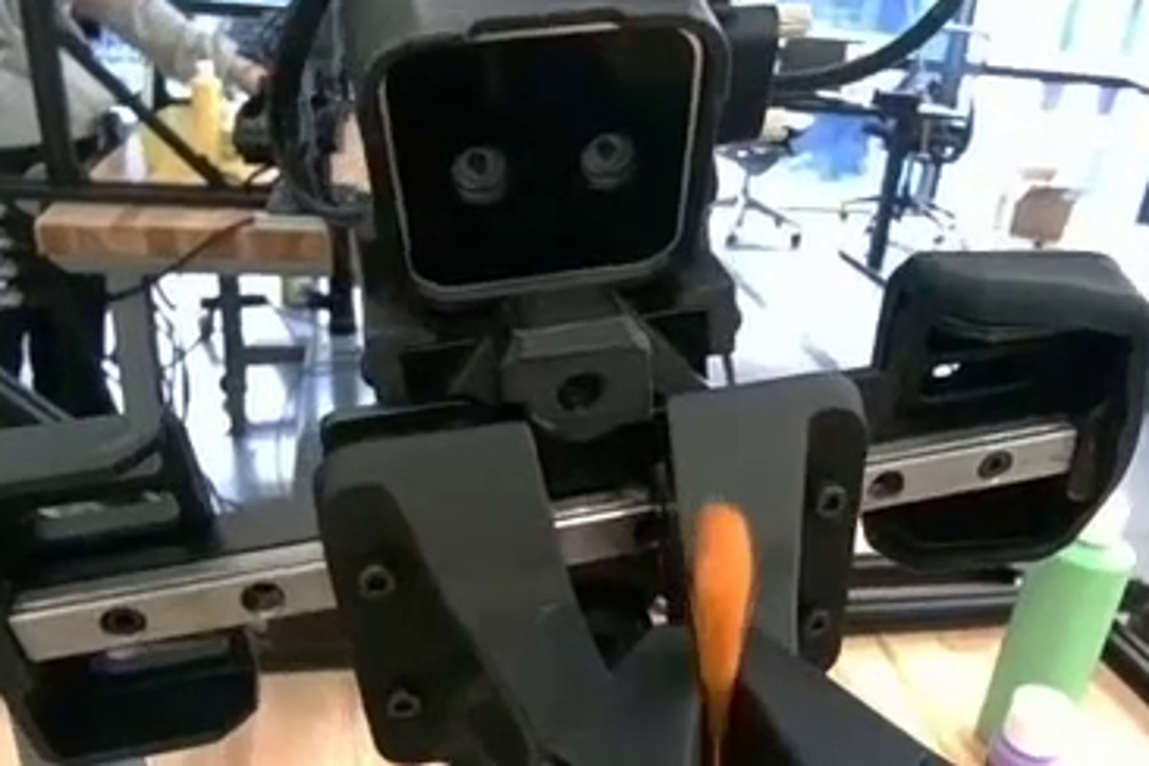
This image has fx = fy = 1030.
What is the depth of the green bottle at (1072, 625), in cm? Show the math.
Actual size ≈ 4.8 cm
Opposite edges: (1017, 605), (1105, 638)
Size in the image = sqrt((1105 - 1017)^2 + (638 - 605)^2) = 94 px
Depth = focal length * actual size / size in the image = 1030 * 4.8 / 94 = 52.6 cm
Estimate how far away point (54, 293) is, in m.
1.52
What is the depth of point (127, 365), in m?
1.49
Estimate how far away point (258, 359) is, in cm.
276.4
